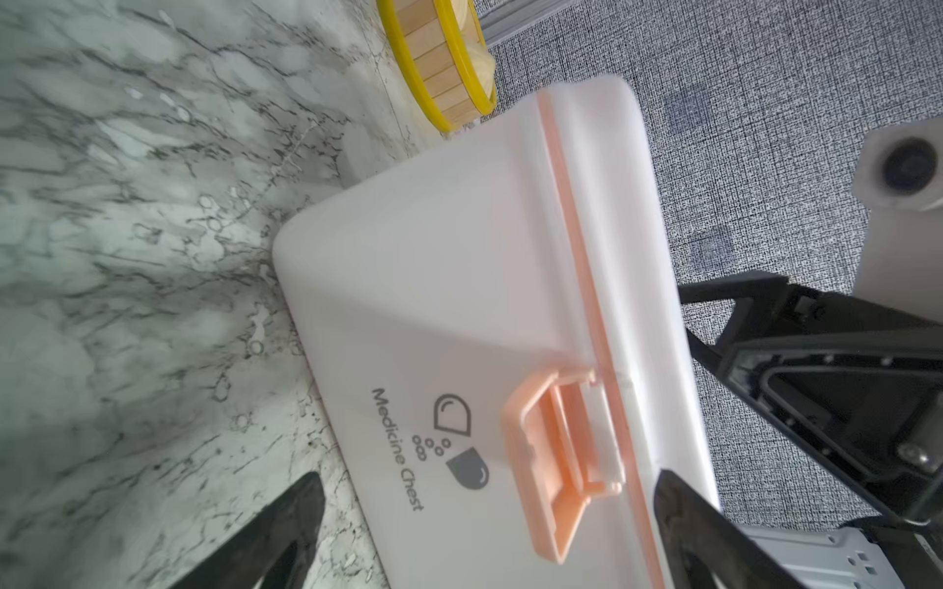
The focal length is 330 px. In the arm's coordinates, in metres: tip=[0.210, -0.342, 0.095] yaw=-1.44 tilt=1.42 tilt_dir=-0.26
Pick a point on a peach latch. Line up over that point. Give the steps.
Peach latch: pixel (565, 461)
Where the gripper would land: (266, 508)
Offset right in the image: about 0.020 m
Offset up in the image: about 0.008 m
Image right, in the arm's axes = (cos(yaw), sin(yaw)) = (cos(-1.44), sin(-1.44)) = (0.130, -0.991)
Image up, in the arm's axes = (-sin(yaw), cos(yaw)) = (0.991, 0.130)
Move = offset right * image right + offset up * image up = 0.020 * (0.130, -0.991) + 0.008 * (0.991, 0.130) = (0.011, -0.019) m
New position = tip + move = (0.210, -0.342) + (0.011, -0.019) = (0.221, -0.361) m
Length of the move = sqrt(0.011^2 + (-0.019)^2) = 0.022 m
Already lined up (within 0.02 m)? 0.022 >= 0.02, so no
